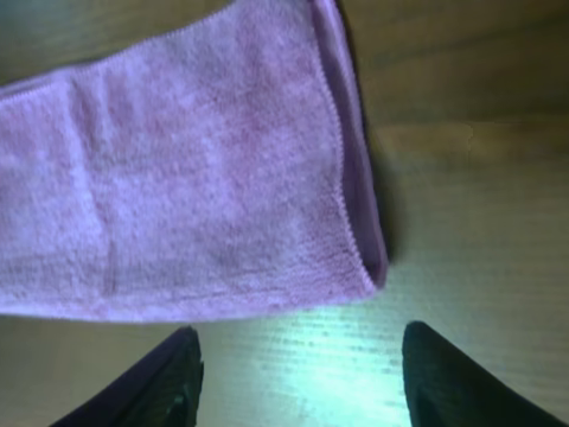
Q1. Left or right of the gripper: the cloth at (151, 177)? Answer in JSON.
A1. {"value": "left"}

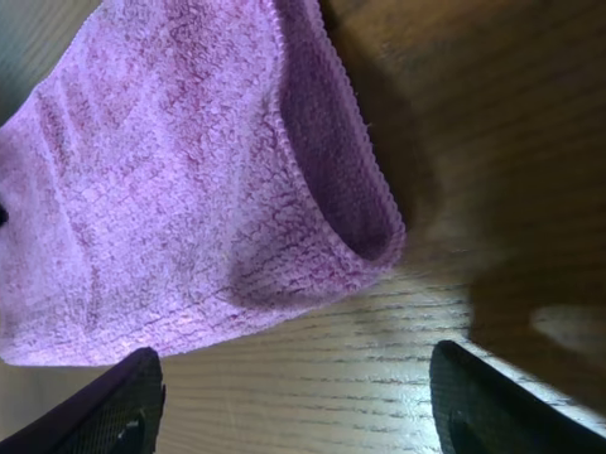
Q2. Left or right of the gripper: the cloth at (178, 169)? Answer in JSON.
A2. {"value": "left"}

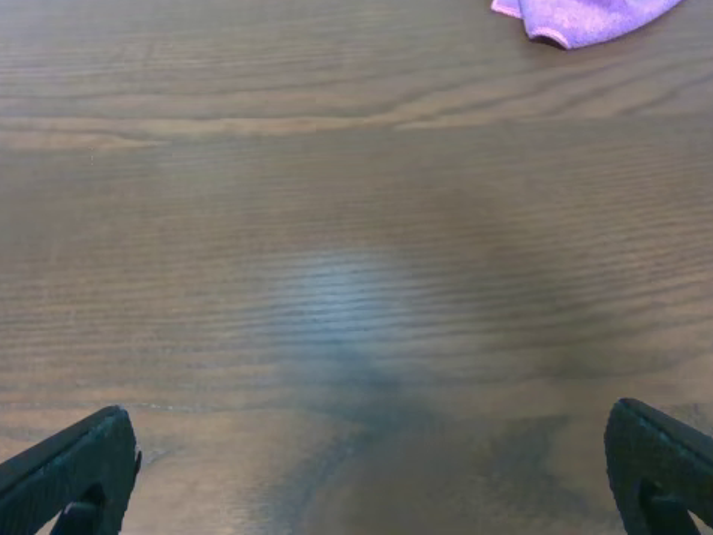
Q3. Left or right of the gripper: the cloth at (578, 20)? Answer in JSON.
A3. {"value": "right"}

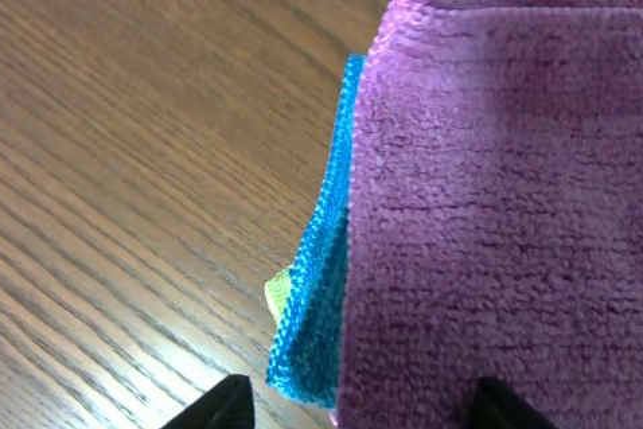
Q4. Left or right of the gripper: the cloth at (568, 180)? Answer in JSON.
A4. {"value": "right"}

